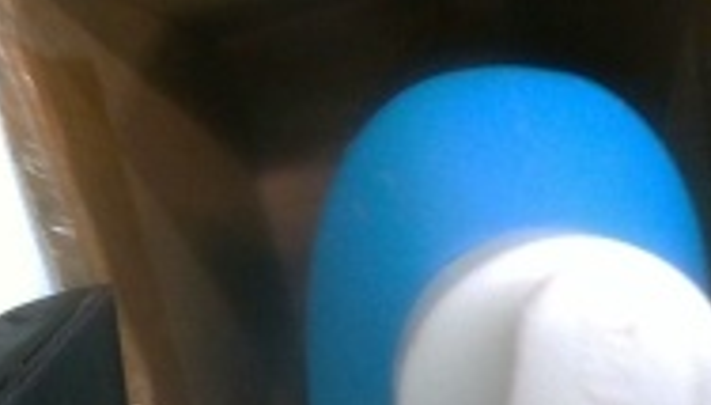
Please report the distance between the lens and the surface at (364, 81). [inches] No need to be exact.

Roughly 10 in.

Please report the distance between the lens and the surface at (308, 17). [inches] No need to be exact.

Roughly 10 in.

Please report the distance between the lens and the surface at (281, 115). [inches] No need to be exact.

Roughly 10 in.

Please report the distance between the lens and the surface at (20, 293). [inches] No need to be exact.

Roughly 11 in.

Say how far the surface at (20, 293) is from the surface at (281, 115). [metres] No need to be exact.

~0.10 m

